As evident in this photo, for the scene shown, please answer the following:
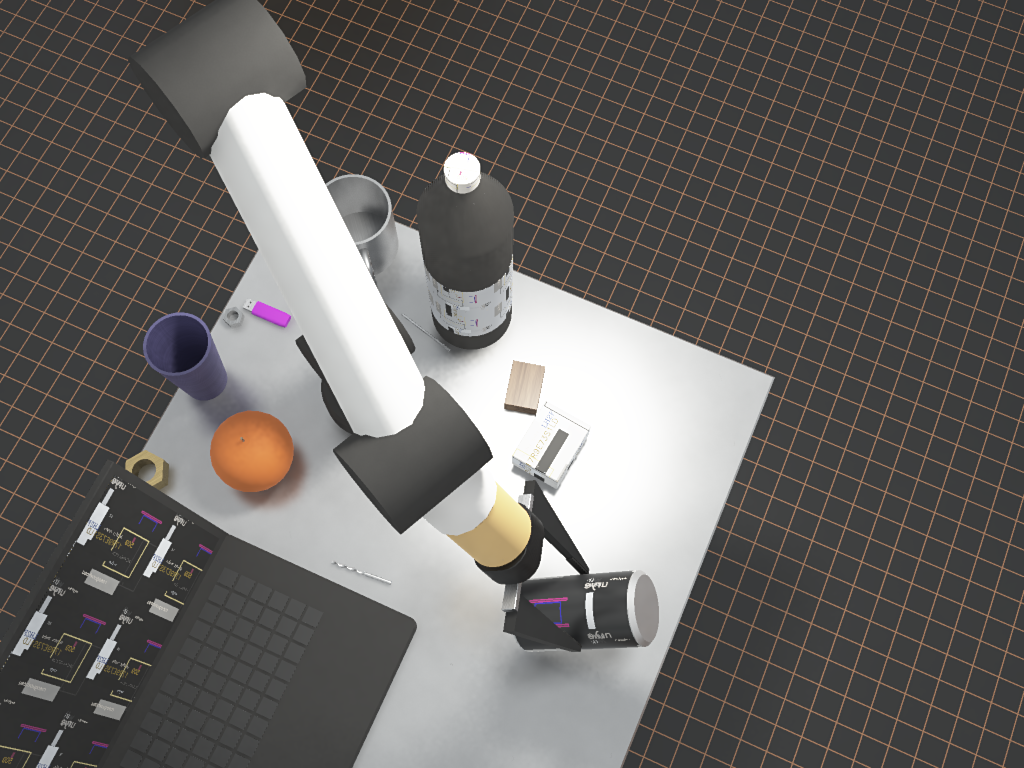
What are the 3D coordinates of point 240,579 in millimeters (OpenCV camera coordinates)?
(-272, 196, 1097)

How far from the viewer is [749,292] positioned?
1.927 metres

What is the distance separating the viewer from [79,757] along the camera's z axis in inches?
39.60

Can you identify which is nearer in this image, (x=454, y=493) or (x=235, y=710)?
(x=454, y=493)

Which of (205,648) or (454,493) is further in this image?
(205,648)

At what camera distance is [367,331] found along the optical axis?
0.730m

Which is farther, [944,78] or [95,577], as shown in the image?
[944,78]

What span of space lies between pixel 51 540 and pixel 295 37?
1025mm

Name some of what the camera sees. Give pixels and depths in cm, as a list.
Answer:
- nut (232, 312): 119.9 cm
- plug (267, 312): 119.6 cm

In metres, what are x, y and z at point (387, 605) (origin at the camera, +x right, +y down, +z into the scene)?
(-0.125, 0.223, 1.103)

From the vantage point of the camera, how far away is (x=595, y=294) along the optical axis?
6.309 ft

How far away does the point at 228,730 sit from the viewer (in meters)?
1.050

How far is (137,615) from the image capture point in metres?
1.023

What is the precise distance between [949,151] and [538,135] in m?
0.760

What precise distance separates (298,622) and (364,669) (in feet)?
0.266

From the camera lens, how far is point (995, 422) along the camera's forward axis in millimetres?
1852

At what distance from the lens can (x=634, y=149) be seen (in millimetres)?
2018

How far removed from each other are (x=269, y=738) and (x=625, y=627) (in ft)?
1.226
